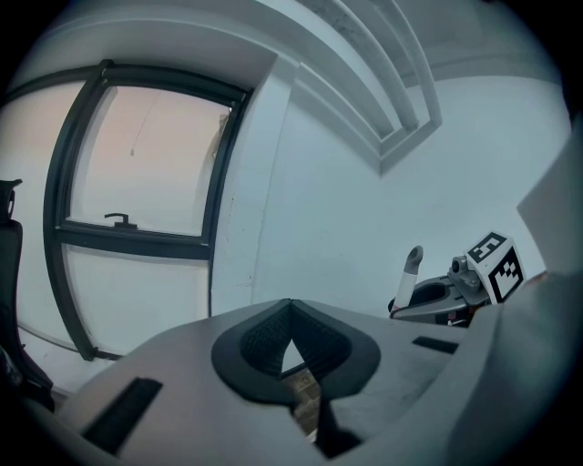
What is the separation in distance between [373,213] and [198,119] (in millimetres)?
1268

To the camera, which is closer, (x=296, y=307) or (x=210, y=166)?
(x=296, y=307)

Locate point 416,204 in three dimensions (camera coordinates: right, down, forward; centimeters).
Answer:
(87.6, -20.4, 75.7)

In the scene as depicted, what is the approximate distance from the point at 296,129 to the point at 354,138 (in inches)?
19.03

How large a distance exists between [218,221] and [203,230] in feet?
0.31

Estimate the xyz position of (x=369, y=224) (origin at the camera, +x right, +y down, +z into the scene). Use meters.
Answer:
(0.582, -0.067, 0.947)

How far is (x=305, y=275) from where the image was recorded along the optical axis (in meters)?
0.64

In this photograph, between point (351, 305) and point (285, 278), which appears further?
point (351, 305)

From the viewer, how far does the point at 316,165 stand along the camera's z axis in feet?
1.92

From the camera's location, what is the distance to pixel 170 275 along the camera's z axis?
54.7 cm

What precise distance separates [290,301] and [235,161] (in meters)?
0.49

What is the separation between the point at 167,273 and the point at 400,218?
1475mm

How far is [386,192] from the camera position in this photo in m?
0.94

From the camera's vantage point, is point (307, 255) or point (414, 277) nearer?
point (414, 277)

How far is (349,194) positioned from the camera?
0.75 metres

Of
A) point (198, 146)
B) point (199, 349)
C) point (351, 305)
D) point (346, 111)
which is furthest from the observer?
point (351, 305)

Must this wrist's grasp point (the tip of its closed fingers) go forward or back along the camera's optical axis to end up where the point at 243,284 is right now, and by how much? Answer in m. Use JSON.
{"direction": "forward", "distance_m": 0.317}

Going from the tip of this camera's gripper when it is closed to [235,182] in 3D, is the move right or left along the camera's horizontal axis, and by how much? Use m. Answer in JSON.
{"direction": "left", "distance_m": 0.169}

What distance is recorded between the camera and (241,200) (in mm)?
385

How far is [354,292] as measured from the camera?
0.98m

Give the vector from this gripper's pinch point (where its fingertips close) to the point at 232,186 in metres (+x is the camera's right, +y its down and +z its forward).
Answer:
(-0.186, -0.197, 0.278)

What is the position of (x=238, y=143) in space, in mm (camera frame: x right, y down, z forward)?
(-211, -359, 471)

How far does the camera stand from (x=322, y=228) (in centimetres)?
66.2

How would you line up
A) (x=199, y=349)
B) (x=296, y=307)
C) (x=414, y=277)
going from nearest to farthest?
(x=199, y=349) → (x=296, y=307) → (x=414, y=277)

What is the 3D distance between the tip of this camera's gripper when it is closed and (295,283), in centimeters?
53.5

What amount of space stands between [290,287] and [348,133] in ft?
3.06

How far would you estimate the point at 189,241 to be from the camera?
0.55 metres
